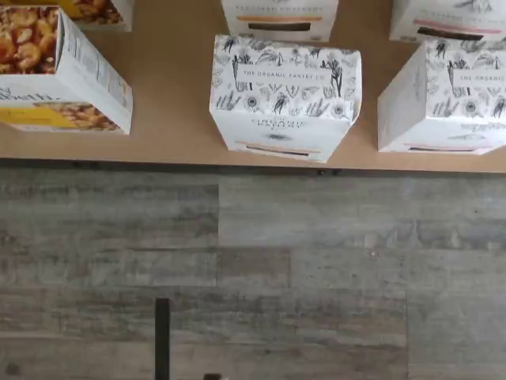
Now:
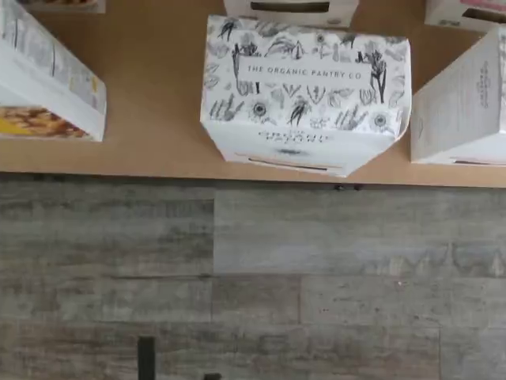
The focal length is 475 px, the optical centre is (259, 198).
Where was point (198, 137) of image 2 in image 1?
[206, 131]
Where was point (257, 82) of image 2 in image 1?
[250, 82]
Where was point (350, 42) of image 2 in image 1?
[316, 53]
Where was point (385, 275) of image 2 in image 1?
[361, 248]
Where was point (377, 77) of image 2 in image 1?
[336, 78]
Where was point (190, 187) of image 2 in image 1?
[199, 174]
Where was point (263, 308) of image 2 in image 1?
[259, 275]
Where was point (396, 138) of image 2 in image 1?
[351, 123]
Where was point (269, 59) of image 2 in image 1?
[259, 66]
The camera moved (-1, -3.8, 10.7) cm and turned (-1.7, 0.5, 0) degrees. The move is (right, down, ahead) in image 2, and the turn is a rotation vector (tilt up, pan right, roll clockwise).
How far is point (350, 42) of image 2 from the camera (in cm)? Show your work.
Same point in image 1: (316, 53)
Lens distortion: small
Corrected for the turn = (316, 53) rotated by (1.7, -0.5, 0) degrees = (312, 38)
Disparity in x = 312 - 350 = -38 px
Pixels from centre = 312 - 259 = 53 px
Depth = (focal length * move right - pixels from centre * move ahead) / disparity = (475 * (-1) - 53 * 10.7) / (-38) = (-475 - 567.1) / (-38) = -1042.1 / (-38) = 27.4 cm
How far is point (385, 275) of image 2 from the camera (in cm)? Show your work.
Same point in image 1: (361, 248)
Lens distortion: small
Corrected for the turn = (361, 248) rotated by (1.7, -0.5, 0) degrees = (356, 234)
Disparity in y = 234 - 275 = -41 px
Pixels from centre = 234 - 198 = 36 px
Depth = (focal length * move down - pixels from centre * move ahead) / disparity = (475 * (-3.8) - 36 * 10.7) / (-41) = (-1805 - 385.2) / (-41) = -2190.2 / (-41) = 53.4 cm
